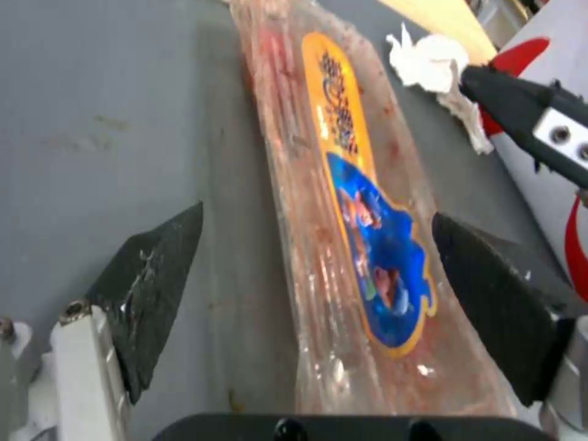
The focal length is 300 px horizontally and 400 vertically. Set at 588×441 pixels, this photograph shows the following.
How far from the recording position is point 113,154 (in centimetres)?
12.6

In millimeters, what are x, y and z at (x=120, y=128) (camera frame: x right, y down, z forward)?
(-77, -32, 132)

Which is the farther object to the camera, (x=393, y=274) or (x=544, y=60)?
(x=544, y=60)

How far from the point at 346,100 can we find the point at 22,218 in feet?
0.46

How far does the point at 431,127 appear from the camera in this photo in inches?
11.31

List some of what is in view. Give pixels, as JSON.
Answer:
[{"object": "clear tray", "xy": [362, 245]}]

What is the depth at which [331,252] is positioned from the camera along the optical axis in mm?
108

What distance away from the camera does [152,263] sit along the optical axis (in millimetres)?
89

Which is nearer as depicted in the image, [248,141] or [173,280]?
[173,280]

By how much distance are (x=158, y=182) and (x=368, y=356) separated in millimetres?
101

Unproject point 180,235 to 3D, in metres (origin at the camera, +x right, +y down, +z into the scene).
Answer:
(-0.040, 0.003, 0.107)

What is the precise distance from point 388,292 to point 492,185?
9.92 inches

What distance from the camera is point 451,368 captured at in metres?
0.12

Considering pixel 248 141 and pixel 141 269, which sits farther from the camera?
pixel 248 141

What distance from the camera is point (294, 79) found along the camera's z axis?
13.7cm

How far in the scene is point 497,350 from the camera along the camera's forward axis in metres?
0.09

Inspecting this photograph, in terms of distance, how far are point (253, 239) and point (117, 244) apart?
5.6cm

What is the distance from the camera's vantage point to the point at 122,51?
14.9 cm
